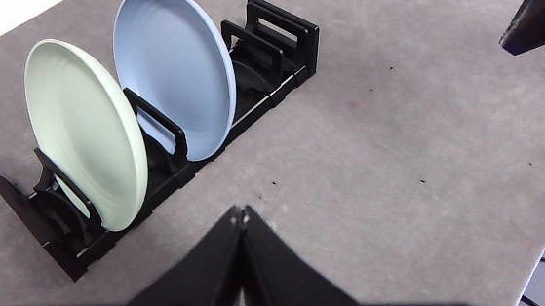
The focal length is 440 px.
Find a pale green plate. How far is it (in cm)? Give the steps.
Position in the image: (88, 133)
Endpoints: (33, 48), (136, 212)
Size in pixels = √((136 − 33)² + (212 − 48)²) = 194 px
Actual size ≈ 19.0 cm
Distance from the camera = focal length × actual size ÷ size in pixels = 440 × 19.0 ÷ 194 = 43.1 cm
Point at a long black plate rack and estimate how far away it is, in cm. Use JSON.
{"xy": [166, 171], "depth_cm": 50.6}
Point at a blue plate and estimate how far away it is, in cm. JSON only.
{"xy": [175, 71], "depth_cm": 51.7}
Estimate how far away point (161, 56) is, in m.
0.519
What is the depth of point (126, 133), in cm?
36.8
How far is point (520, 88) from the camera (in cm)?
56.8
